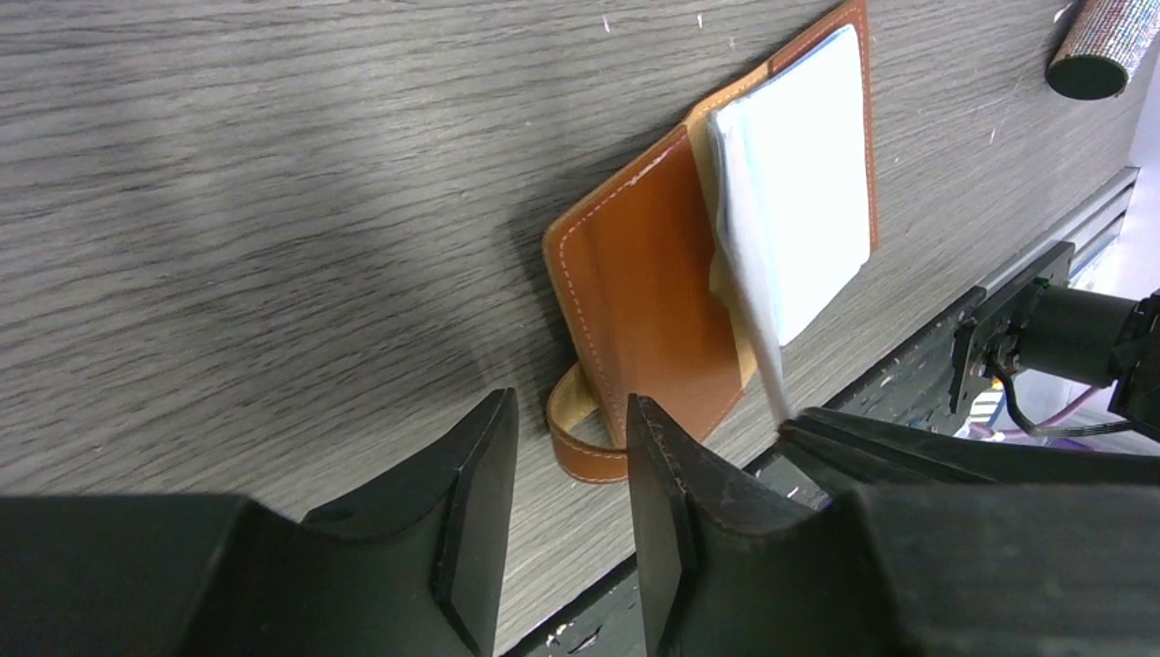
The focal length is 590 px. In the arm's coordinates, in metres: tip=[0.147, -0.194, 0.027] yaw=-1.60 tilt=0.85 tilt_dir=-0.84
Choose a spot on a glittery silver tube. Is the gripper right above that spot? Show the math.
Glittery silver tube: at (1097, 60)
Spot straight below the gripper: (528, 382)
Error right in the image ≈ 0.366 m
Error up in the image ≈ 0.104 m
Image right, in the arm's axes = (cos(yaw), sin(yaw)) = (cos(-1.60), sin(-1.60)) = (-0.029, -1.000)
Image up, in the arm's axes = (-sin(yaw), cos(yaw)) = (1.000, -0.029)
Move = error right × image right + error up × image up = 0.366 × (-0.029, -1.000) + 0.104 × (1.000, -0.029) = (0.093, -0.369) m
New position = tip + move = (0.147, -0.194) + (0.093, -0.369) = (0.240, -0.563) m
Distance to move = √(0.093² + (-0.369)²) = 0.381 m
Lined up (within 0.02 m)? 0.381 ≥ 0.02, so no
